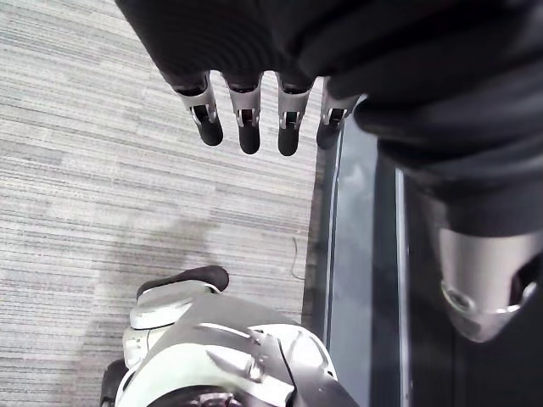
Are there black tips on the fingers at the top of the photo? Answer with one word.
Yes
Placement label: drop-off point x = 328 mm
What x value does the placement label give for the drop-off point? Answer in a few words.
328 mm
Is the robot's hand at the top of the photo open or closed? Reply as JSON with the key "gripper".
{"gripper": "open"}
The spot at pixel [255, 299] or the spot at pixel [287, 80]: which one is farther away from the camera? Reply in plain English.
Of the spot at pixel [255, 299] and the spot at pixel [287, 80], the one farther from the camera is the spot at pixel [255, 299].
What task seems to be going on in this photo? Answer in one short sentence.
No clear task is visible; a robot hand is just held over the floor, not grasping anything.
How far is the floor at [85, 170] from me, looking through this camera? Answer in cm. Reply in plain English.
Looking through the camera, the floor at [85, 170] is about 52.2 centimeters away.
